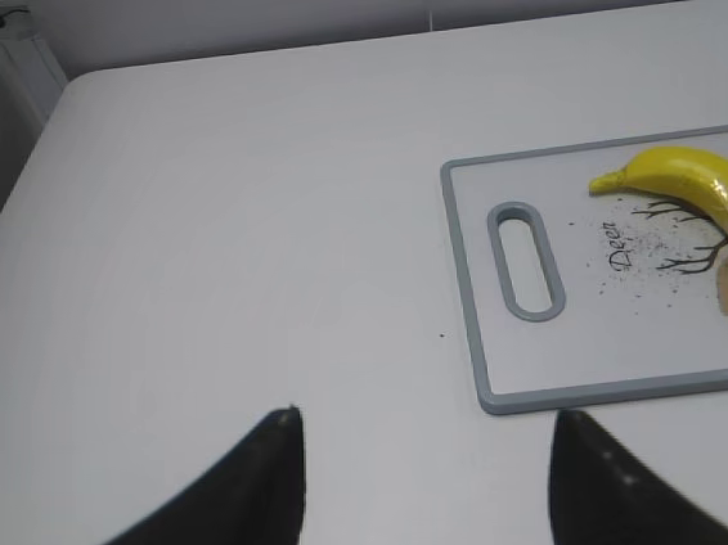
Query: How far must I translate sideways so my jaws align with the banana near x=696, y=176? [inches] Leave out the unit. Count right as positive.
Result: 7.4
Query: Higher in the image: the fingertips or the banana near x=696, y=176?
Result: the banana near x=696, y=176
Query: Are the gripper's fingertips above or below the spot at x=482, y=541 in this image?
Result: above
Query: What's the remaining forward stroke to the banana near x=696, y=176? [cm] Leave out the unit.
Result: 33.8
